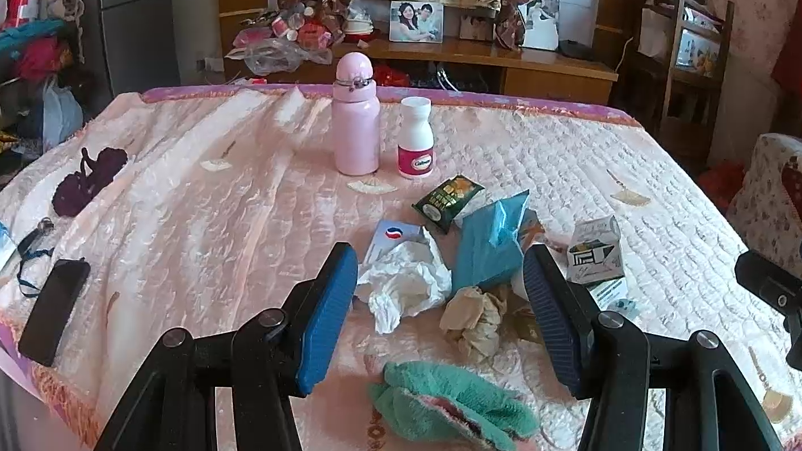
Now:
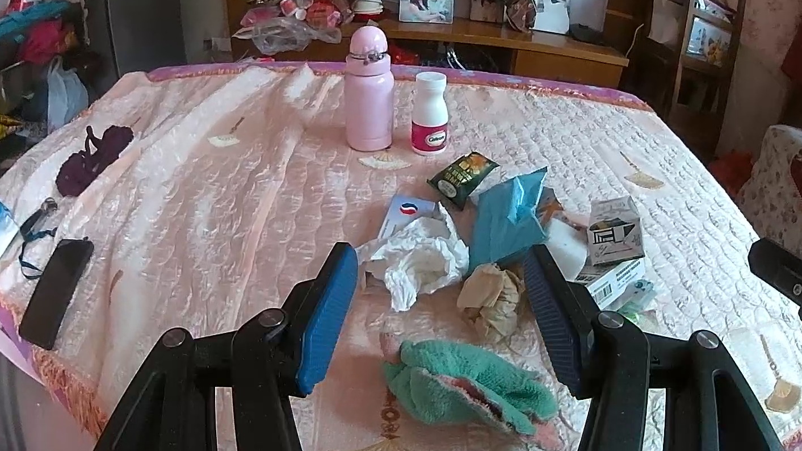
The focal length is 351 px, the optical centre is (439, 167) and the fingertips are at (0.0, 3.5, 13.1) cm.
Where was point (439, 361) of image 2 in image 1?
[420, 381]
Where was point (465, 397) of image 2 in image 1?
[445, 415]
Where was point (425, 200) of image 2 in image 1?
[410, 225]
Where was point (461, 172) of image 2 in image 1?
[446, 196]
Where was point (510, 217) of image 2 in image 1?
[492, 240]
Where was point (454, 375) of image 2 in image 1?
[434, 395]
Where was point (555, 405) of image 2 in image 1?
[536, 423]
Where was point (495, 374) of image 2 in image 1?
[475, 393]
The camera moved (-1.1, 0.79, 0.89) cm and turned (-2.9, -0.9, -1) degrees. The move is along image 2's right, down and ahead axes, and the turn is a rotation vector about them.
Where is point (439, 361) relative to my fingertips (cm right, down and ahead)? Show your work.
Same point in image 1: (420, 381)
Lens distortion: too large to triangulate
Depth ≈ 18.7 cm
Right of the camera ≈ 0.0 cm
Down from the camera ≈ 11.6 cm
From the fingertips = (right, down, depth) - fingertips = (0.0, 11.6, 18.7) - (0.0, 3.5, 13.1) = (0.0, 8.1, 5.6) cm
Between the fingers? no
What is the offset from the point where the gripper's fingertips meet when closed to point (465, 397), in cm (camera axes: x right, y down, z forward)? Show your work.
Same point in image 1: (445, 415)
Lens distortion: too large to triangulate
Depth ≈ 16.8 cm
Right of the camera ≈ 1.5 cm
Down from the camera ≈ 13.1 cm
From the fingertips = (right, down, depth) - fingertips = (1.5, 13.1, 16.8) - (0.0, 3.5, 13.1) = (1.5, 9.6, 3.7) cm
Between the fingers? no
